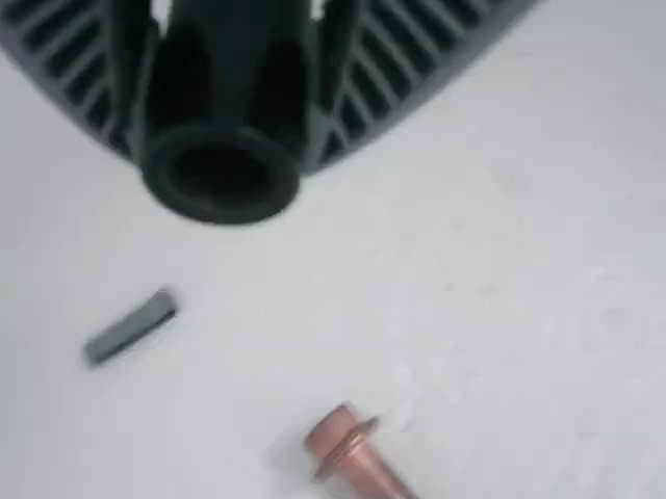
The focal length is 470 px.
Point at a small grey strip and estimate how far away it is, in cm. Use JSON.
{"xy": [131, 327], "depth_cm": 24.9}
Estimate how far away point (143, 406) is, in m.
0.257
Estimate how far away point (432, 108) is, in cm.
25.4
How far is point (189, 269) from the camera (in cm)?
24.8
